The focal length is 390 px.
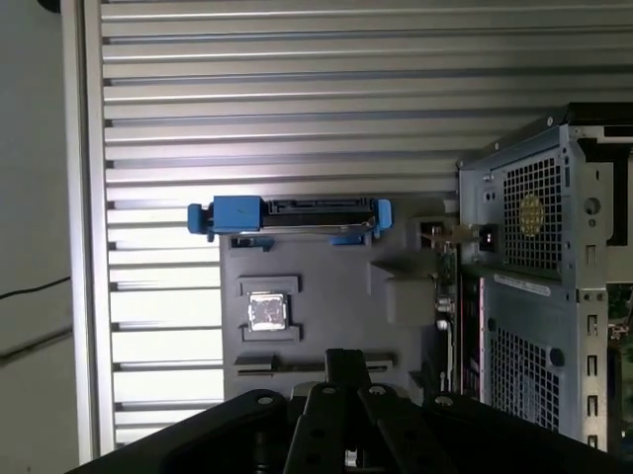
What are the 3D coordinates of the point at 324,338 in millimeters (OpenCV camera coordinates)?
(7, 92, 371)

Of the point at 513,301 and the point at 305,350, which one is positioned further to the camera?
the point at 305,350

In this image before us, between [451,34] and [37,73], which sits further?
[37,73]

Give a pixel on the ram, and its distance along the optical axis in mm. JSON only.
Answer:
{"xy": [447, 297], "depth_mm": 305}

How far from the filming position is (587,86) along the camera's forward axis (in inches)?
14.96

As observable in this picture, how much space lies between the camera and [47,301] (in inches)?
46.48

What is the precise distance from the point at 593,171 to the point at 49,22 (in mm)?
1497

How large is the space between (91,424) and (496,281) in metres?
0.395

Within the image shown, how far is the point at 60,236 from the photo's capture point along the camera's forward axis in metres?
1.187

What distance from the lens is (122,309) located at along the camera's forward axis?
378 millimetres

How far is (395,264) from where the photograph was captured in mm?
373

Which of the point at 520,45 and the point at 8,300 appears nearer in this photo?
the point at 520,45

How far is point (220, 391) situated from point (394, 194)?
256 mm

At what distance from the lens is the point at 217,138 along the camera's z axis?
0.377 meters

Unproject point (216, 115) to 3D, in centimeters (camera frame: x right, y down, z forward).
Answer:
(-9.8, -12.2, 37.6)

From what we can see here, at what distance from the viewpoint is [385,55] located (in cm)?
37.7

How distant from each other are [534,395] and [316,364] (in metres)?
0.185

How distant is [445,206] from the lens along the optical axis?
14.92 inches
